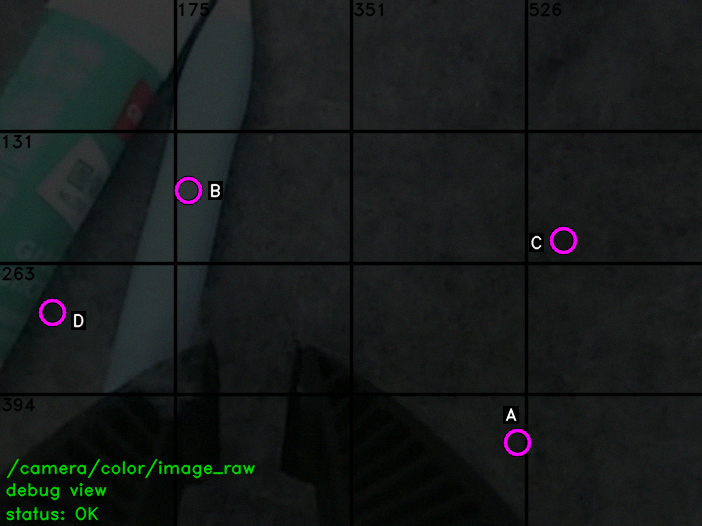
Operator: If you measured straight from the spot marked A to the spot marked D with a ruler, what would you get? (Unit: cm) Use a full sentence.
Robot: Taking depth into account, the spot marked A and the spot marked D are 7.8 centimetres apart.
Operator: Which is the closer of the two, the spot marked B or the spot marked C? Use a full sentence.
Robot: Looking at the spot marked B and the spot marked C, what sits nearer the lens is the spot marked B.
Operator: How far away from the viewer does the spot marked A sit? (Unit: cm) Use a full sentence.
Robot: The depth of the spot marked A is 14.5 centimetres.
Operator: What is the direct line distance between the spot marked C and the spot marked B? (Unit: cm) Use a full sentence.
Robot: The real-world distance between the spot marked C and the spot marked B is approximately 6.4 centimetres.
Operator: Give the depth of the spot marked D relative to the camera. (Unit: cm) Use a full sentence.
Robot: The spot marked D lies at roughly 13.2 centimetres from the camera.
